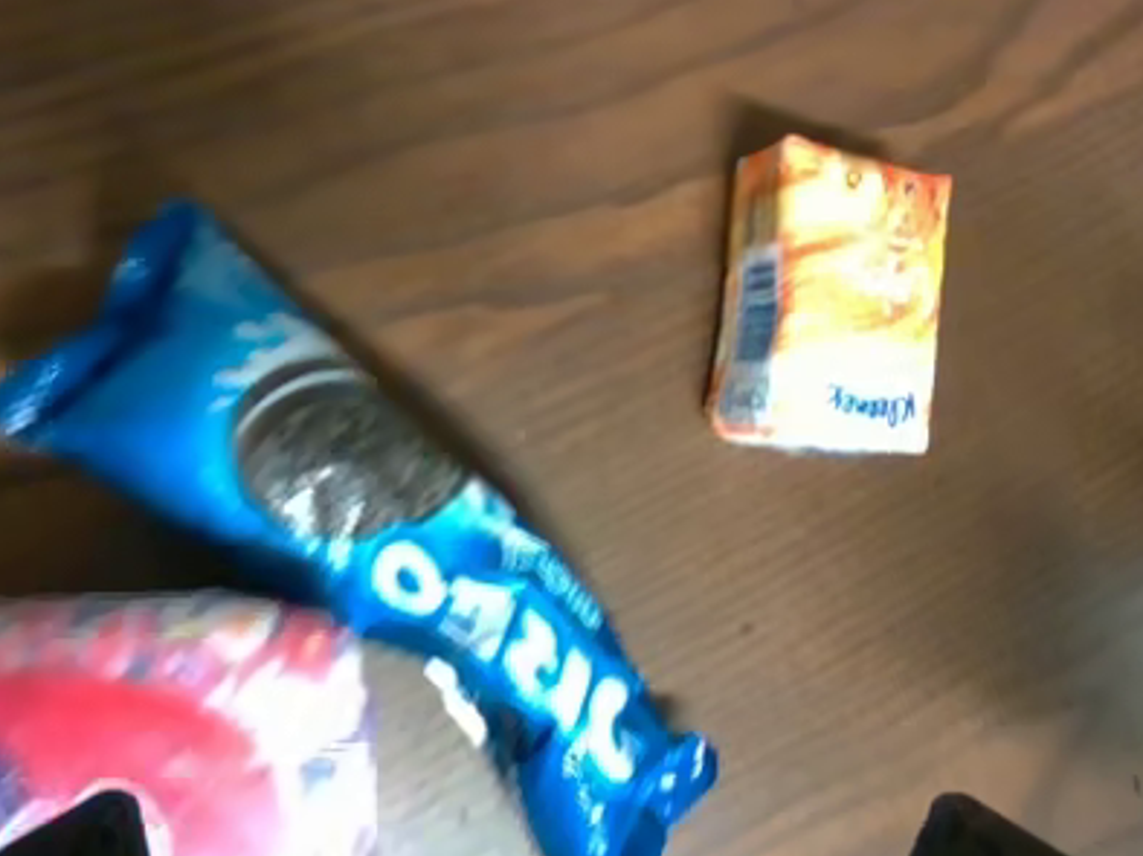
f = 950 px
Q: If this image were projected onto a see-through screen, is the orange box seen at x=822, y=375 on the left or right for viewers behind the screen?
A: left
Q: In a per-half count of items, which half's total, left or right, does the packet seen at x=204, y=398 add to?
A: left
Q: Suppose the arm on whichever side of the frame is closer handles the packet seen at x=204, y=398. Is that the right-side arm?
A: no
